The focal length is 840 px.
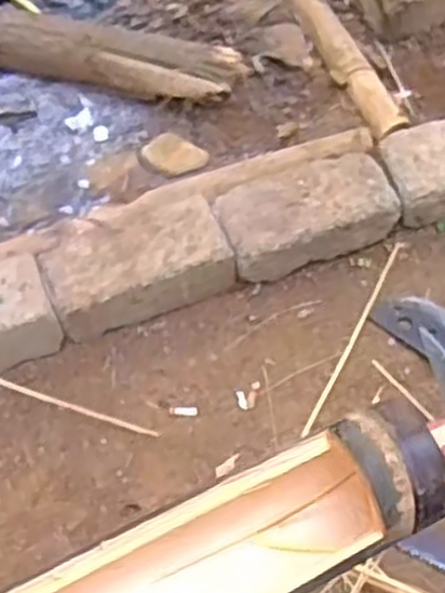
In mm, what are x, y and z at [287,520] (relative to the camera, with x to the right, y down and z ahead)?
(37, 129, 472)

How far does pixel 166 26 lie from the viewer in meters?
1.267

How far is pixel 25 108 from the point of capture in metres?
1.179

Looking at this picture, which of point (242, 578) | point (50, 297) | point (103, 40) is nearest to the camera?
point (242, 578)

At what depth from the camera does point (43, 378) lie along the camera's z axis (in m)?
0.979

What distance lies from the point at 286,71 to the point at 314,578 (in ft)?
2.873

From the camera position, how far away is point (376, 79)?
1.127 m

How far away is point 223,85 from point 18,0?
328 mm

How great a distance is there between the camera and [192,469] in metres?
0.891

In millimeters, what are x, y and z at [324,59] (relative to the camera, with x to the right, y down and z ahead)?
(141, -316, 1178)

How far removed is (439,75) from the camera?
1.191 m

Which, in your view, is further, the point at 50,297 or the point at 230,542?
the point at 50,297

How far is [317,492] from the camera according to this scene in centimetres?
47.1

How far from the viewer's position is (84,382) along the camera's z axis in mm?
974

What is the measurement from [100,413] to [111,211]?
256mm

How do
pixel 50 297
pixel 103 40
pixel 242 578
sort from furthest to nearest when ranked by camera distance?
pixel 103 40
pixel 50 297
pixel 242 578

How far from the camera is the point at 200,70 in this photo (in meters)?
1.137

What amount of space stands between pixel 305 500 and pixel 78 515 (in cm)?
47.3

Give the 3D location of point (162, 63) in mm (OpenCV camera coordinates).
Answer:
(-73, -294, 1138)

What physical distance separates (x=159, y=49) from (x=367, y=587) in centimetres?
72.6

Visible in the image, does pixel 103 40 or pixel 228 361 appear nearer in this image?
pixel 228 361

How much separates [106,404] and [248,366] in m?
0.166
